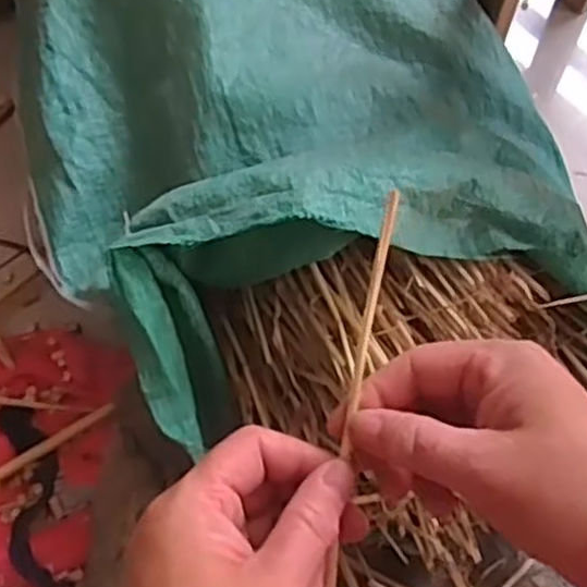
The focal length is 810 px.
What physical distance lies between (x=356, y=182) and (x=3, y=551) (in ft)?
1.473

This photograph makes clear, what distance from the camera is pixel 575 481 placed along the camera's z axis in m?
0.268

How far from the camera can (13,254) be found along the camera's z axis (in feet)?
2.728

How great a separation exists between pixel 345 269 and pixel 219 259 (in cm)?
9.2

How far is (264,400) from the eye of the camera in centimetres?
63.8

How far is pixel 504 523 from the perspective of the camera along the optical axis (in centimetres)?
27.9

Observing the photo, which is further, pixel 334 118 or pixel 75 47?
pixel 75 47

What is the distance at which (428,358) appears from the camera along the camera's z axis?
0.316 meters

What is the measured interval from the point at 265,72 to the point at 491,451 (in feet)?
1.463

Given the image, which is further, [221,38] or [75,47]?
[75,47]

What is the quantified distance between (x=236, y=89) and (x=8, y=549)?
42.3cm

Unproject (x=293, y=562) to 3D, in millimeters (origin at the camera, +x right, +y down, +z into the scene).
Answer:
(1, 93, 293)

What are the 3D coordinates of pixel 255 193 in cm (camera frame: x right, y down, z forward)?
(-2.4, -6.7, 53.8)

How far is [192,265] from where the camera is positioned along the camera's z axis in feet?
1.974

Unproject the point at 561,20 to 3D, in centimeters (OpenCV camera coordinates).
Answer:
(33.4, -34.1, 95.8)

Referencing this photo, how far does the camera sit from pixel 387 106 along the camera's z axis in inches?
24.96

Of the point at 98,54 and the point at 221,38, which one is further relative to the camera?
the point at 98,54

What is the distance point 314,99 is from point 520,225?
189 mm

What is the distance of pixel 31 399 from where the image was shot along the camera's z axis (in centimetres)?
78.4

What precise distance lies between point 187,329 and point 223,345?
0.154 feet

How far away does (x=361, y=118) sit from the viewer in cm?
63.2
